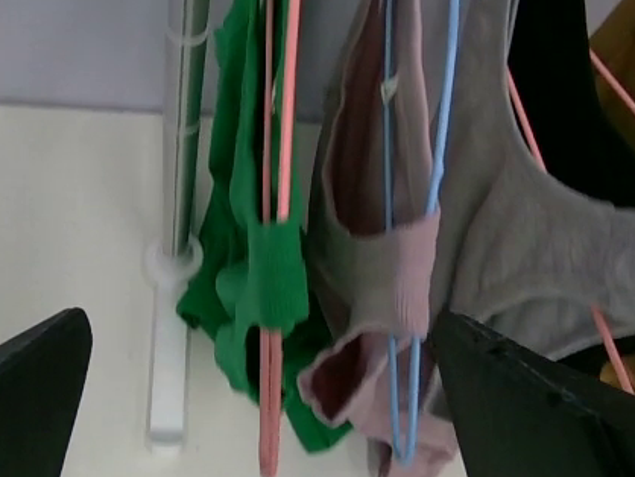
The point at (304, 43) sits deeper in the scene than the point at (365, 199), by 21.1cm.
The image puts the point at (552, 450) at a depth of 9.2cm.
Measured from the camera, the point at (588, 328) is 33.5cm away.
